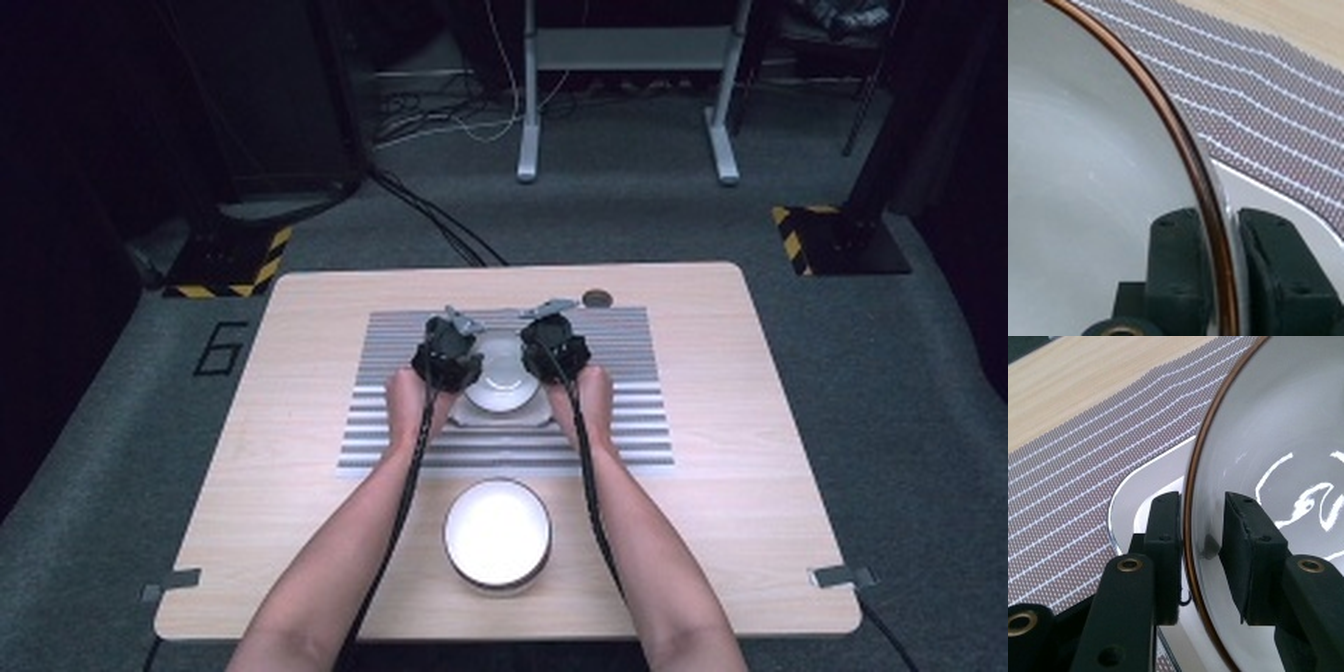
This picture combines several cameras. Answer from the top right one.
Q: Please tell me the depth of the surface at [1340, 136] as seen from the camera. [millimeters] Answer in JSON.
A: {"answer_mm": 205}
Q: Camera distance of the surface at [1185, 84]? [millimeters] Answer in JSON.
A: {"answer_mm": 217}
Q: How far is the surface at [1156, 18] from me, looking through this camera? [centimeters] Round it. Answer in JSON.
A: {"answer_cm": 24}
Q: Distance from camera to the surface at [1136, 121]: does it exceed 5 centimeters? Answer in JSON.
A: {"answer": true}
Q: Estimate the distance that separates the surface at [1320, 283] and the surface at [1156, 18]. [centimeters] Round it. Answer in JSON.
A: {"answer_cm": 19}
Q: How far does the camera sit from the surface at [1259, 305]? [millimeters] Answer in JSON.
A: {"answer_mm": 75}
